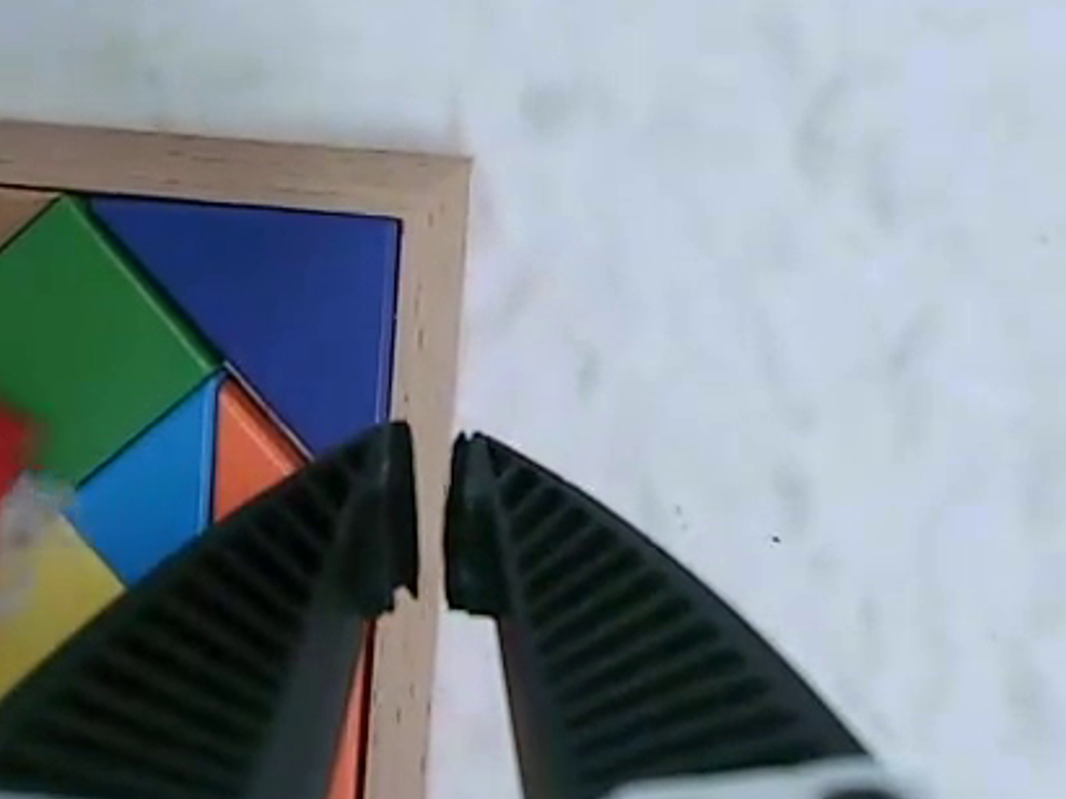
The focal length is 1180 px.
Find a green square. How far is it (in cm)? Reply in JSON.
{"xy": [53, 330], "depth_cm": 18.7}
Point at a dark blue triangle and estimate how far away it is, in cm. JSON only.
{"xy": [289, 291], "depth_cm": 18.2}
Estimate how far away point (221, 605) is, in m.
0.102
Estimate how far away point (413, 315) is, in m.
0.184
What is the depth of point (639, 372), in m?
0.183
